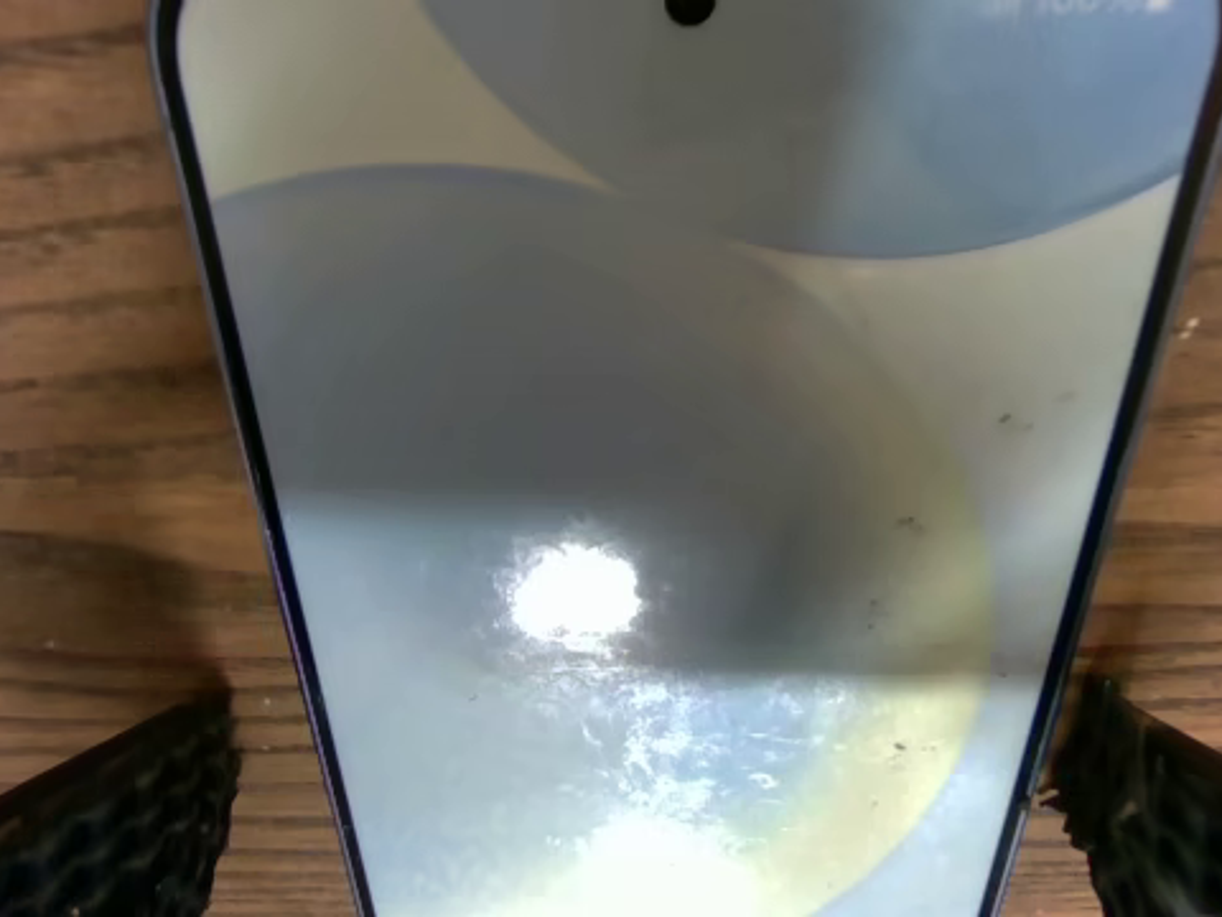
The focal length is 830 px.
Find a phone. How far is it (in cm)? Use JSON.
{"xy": [693, 271], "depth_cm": 6.5}
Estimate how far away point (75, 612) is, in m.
0.09
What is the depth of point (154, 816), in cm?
7.9
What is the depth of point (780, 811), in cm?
9.2
